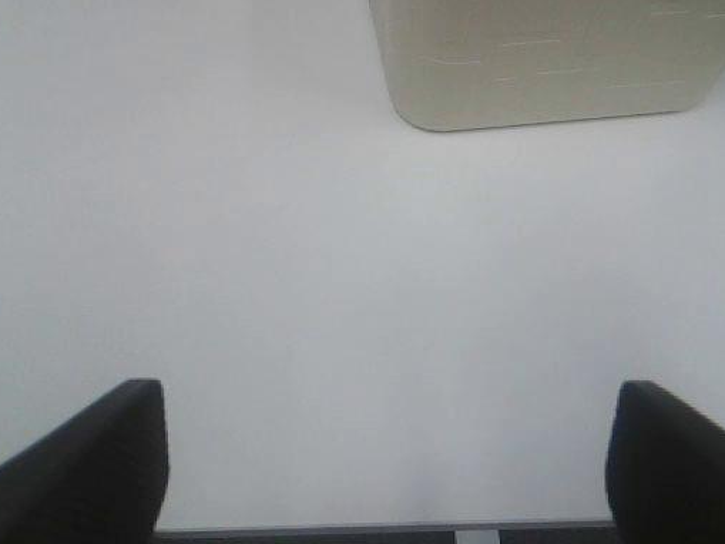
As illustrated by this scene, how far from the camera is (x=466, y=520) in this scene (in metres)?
0.33

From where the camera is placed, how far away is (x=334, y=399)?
36.0 cm

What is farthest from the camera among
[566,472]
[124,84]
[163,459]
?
[124,84]

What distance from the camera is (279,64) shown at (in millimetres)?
484

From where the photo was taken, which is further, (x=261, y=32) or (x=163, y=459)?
(x=261, y=32)

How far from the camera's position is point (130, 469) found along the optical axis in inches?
4.17

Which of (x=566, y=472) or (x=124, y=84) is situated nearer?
(x=566, y=472)

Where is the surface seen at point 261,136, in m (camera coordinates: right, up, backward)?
(-0.064, 0.086, -0.450)

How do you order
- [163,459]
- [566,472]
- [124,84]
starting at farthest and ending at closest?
[124,84]
[566,472]
[163,459]

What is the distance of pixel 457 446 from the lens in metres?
0.35

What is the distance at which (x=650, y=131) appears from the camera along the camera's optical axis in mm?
455

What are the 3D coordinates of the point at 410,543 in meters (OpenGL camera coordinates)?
(0.023, -0.126, -0.338)

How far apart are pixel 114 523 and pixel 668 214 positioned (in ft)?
1.29

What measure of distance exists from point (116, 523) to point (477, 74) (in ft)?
1.14

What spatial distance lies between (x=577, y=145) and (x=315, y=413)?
0.24 meters

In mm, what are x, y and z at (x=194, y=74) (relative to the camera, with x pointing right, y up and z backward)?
(-112, 132, -478)

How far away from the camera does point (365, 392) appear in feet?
1.19

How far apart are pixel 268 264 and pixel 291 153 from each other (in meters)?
0.08

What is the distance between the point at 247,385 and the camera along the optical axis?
36.4 centimetres

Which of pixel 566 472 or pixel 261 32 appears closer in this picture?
pixel 566 472

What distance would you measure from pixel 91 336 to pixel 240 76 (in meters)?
0.20

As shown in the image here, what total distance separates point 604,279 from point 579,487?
0.12 m

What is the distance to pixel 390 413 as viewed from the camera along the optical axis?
0.36m
